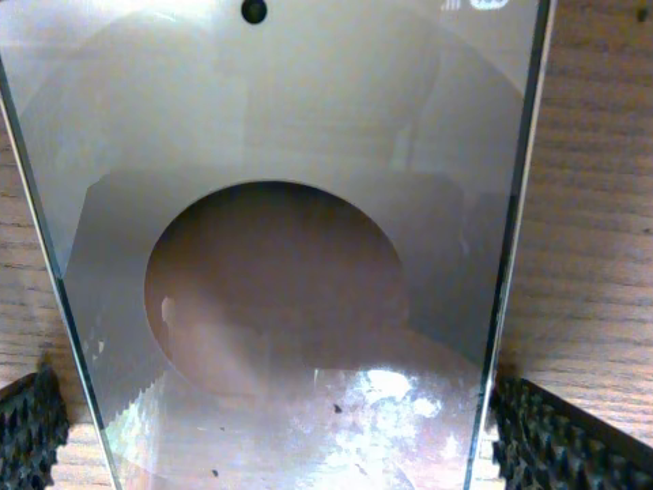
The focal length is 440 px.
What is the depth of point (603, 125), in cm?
7.3
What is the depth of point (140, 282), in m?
0.08
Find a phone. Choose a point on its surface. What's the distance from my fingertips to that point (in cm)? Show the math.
Where the fingertips would meet: at (283, 402), depth ≈ 9.5 cm
Phone: at (271, 144), depth ≈ 6.8 cm
Ahead = object depth − fingertip depth = 6.8 − 9.5 = -2.7 cm
Right of the fingertips ≈ -0.2 cm
Down from the fingertips ≈ -4.9 cm
Distance = √(ahead² + right² + down²) = √((-2.7)² + (-0.2)² + (-4.9)²) = 5.6 cm
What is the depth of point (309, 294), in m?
0.08
